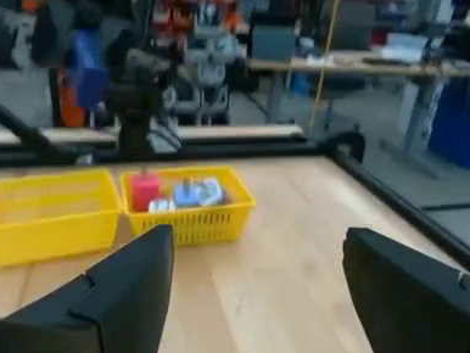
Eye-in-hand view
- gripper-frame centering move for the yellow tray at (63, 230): 6.8in to the left, then 5.8in down
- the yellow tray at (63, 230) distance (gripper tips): 13.9in
